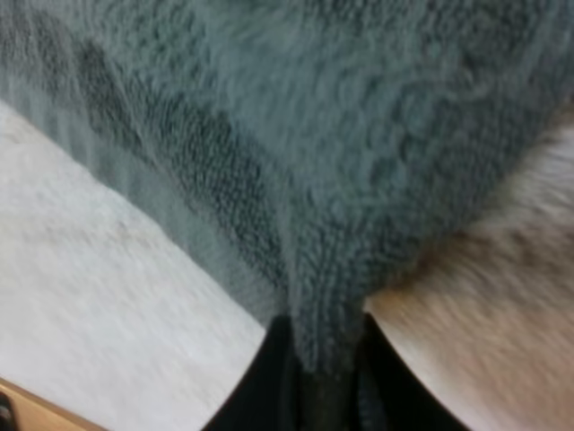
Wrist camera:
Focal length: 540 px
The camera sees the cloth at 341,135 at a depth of 108 millimeters.
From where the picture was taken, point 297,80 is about 113 millimeters away.
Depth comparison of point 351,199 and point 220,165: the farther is point 220,165.
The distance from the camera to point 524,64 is 89 millimeters.
